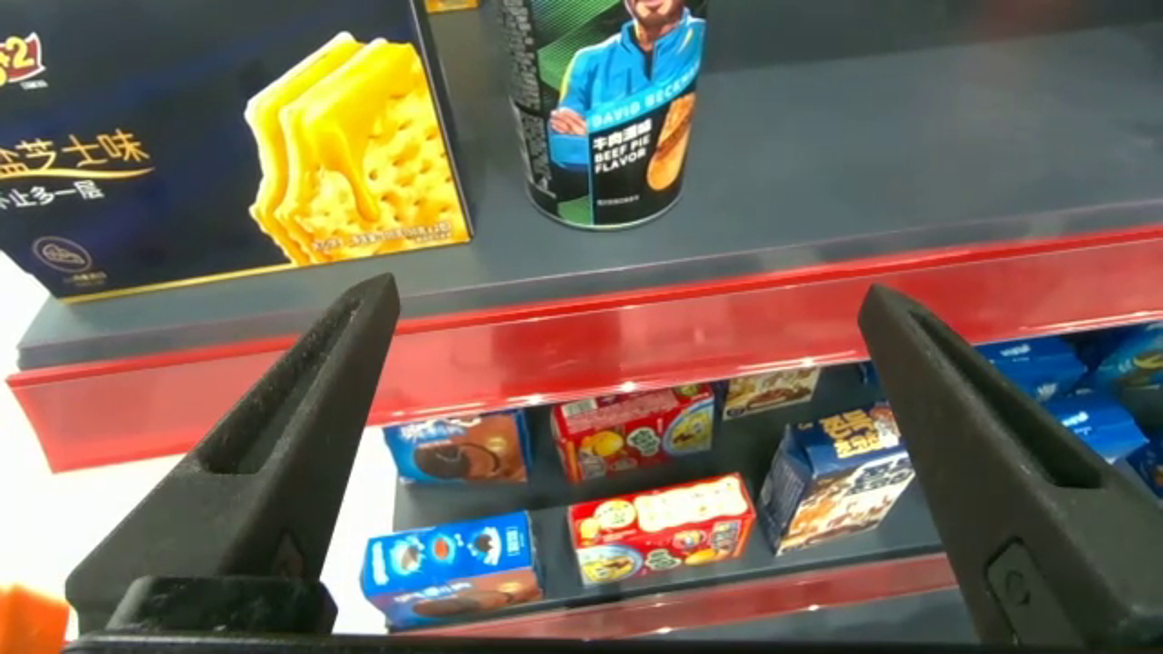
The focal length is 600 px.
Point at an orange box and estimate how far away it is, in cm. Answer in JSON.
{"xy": [660, 529], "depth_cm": 46.1}
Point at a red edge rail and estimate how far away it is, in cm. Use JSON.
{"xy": [128, 409], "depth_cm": 20.7}
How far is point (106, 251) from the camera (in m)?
0.202
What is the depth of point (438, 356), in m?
0.213
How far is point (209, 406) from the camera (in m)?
0.210
